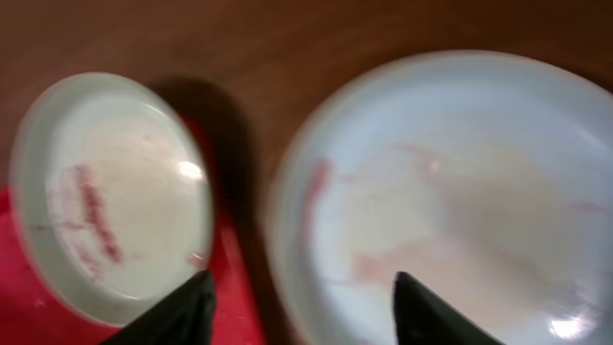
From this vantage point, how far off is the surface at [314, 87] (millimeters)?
204 mm
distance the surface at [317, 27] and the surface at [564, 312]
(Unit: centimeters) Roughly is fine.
21 cm
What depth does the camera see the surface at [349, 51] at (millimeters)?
197 mm
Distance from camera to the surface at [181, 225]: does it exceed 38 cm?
no
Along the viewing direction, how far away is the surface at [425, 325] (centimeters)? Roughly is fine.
7 cm
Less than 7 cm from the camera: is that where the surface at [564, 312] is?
no
